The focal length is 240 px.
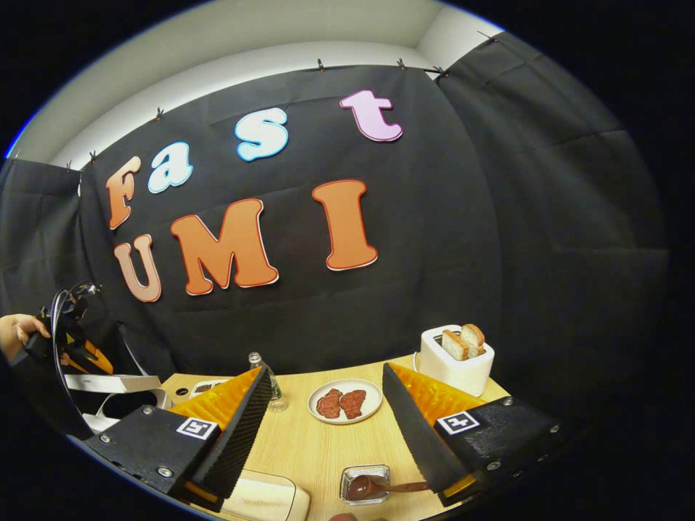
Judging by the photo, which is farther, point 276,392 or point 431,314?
point 431,314

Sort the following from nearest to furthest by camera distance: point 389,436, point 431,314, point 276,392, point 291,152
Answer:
point 389,436 → point 276,392 → point 291,152 → point 431,314

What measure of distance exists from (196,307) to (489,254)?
1.05m

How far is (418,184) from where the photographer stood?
0.69 metres

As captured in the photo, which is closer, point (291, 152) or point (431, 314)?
point (291, 152)

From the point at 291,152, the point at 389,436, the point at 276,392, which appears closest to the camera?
the point at 389,436

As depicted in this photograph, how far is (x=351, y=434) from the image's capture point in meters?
0.38

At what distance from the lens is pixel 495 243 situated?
72.1 centimetres

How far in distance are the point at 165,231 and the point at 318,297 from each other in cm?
59.8

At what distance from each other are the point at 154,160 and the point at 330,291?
0.87 metres

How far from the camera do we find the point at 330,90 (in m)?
0.62

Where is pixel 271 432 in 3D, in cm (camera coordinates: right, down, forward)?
(-16.9, 47.3, 39.1)

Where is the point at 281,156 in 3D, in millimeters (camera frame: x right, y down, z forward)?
(-197, -369, 635)

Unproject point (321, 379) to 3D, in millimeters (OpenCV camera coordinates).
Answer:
(-73, 425, 640)

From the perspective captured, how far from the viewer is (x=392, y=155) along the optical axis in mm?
669

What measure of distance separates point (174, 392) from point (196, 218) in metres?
0.73

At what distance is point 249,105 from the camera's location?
1.938 ft

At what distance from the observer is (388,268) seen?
707 mm

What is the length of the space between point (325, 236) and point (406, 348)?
514mm

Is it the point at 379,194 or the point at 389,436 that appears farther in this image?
the point at 379,194

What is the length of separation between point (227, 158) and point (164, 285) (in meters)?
0.55

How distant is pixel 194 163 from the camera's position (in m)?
0.60

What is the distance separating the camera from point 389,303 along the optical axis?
2.361 ft
